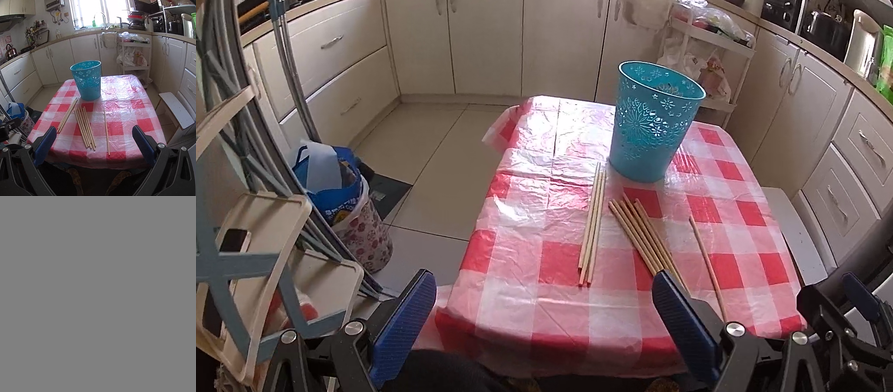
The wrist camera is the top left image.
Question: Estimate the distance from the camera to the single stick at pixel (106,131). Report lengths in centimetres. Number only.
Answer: 29.1

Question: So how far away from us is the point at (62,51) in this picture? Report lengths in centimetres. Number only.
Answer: 114.8

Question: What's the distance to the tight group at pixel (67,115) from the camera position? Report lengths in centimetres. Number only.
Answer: 36.7

